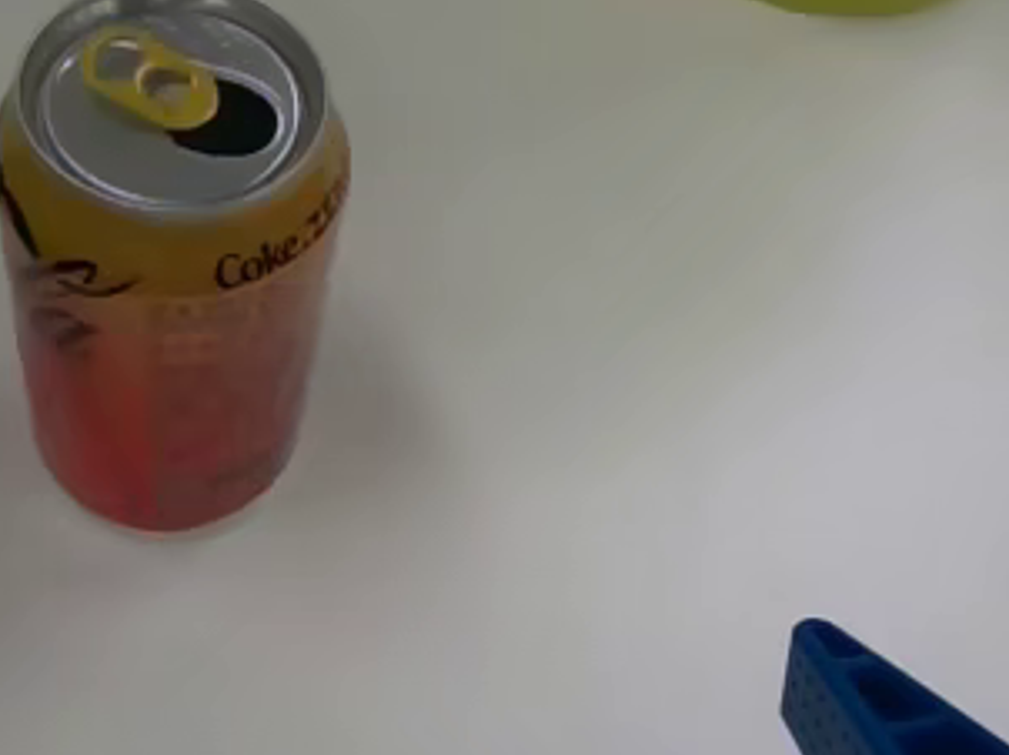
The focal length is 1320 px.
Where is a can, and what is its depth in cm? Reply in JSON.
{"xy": [172, 202], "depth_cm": 21.7}
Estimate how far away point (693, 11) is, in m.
0.441
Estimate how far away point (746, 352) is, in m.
0.365
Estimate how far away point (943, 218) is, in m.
0.398
